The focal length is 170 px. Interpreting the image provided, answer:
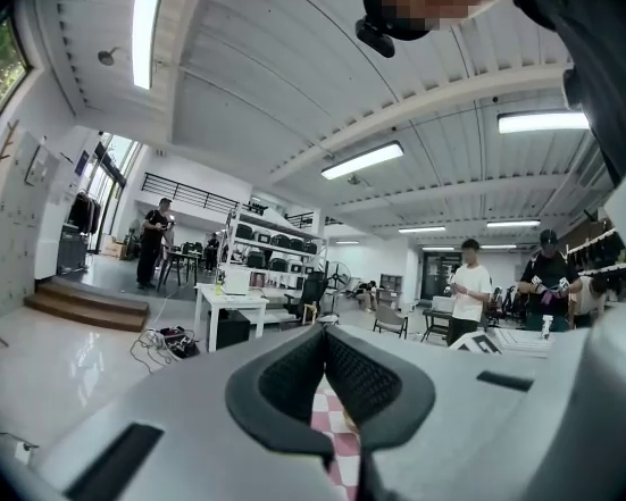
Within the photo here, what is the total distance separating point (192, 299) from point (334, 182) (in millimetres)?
3500

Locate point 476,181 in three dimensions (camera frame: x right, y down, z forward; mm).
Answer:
(2740, -1157, 2036)

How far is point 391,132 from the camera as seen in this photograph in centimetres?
168.3

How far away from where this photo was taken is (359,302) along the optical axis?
564.8cm

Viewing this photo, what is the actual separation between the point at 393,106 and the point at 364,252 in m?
4.894

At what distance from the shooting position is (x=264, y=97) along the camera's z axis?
1454 mm

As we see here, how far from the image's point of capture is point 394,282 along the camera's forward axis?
514.7 centimetres

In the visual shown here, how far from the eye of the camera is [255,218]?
2.677 m

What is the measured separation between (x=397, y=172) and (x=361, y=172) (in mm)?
591

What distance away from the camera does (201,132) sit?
201.8 centimetres

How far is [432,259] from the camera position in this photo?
533.8 centimetres

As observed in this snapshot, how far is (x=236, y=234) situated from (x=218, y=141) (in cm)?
153.0

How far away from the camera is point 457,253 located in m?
4.787

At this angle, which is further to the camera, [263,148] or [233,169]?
[233,169]

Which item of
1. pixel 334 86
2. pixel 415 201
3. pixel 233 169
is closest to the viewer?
pixel 334 86

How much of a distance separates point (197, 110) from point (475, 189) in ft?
14.311

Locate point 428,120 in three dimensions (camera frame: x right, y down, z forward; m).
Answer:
(1.257, -1.427, 1.354)

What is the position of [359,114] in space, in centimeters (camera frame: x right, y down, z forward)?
(49.8, -151.6, 154.1)

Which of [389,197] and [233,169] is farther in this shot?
[389,197]

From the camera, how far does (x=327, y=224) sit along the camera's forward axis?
237.13 inches

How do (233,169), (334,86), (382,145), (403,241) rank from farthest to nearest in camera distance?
(403,241)
(233,169)
(382,145)
(334,86)

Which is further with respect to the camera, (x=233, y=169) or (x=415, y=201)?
(x=415, y=201)

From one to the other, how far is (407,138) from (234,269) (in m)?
2.546
